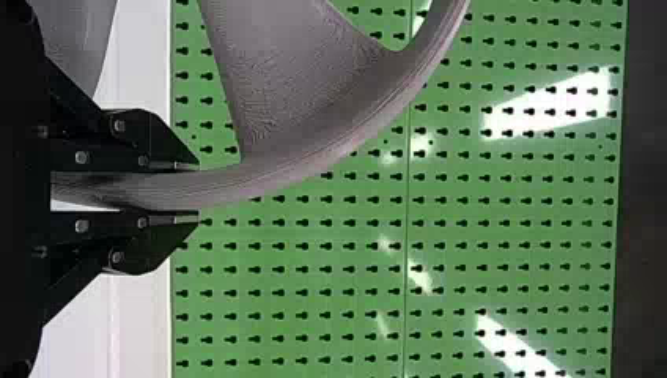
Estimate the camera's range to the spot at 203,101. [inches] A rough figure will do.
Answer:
28in or so.
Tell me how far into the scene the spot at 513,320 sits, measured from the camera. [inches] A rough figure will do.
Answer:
About 30in.
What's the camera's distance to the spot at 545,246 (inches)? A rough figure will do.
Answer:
Approximately 31in.
